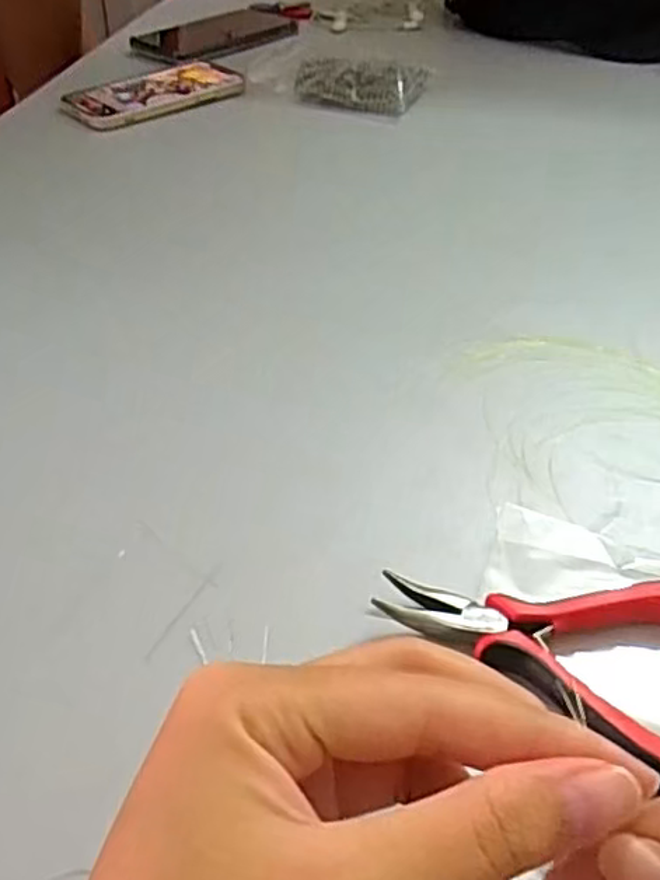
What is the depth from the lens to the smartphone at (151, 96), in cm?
65.6
